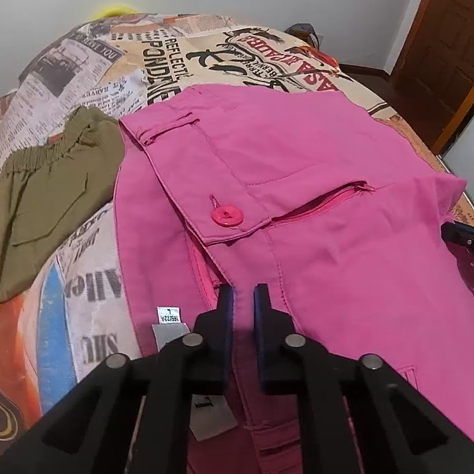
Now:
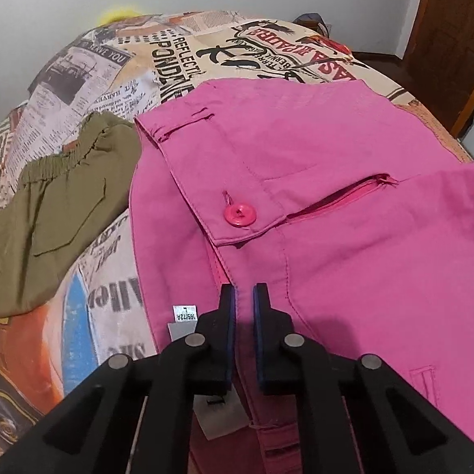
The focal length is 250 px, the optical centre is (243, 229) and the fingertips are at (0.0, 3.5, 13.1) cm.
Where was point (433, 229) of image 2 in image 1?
[408, 233]
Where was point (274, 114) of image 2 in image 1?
[258, 122]
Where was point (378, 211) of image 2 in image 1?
[357, 215]
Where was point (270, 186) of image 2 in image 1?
[255, 191]
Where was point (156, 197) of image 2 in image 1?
[140, 198]
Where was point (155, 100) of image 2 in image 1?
[142, 99]
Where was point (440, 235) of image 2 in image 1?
[414, 240]
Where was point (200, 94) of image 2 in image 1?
[186, 99]
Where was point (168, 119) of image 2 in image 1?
[154, 122]
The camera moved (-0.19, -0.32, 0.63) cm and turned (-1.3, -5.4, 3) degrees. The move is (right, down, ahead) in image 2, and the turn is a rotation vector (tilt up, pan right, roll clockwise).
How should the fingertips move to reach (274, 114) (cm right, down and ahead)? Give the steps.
Same point in image 1: (258, 122)
Lens distortion: too large to triangulate
Depth: about 18.1 cm
Right of the camera: about 2.4 cm
Down from the camera: about -9.1 cm
Offset = (right, down, depth) - fingertips = (2.4, -9.1, 18.1) - (0.0, 3.5, 13.1) = (2.4, -12.6, 5.0) cm
Between the fingers? no
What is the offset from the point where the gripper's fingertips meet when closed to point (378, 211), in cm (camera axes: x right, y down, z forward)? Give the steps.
Same point in image 1: (357, 215)
Lens distortion: too large to triangulate
Depth: about 14.3 cm
Right of the camera: about 8.6 cm
Down from the camera: about -1.2 cm
Offset = (right, down, depth) - fingertips = (8.6, -1.2, 14.3) - (0.0, 3.5, 13.1) = (8.6, -4.7, 1.2) cm
Between the fingers? no
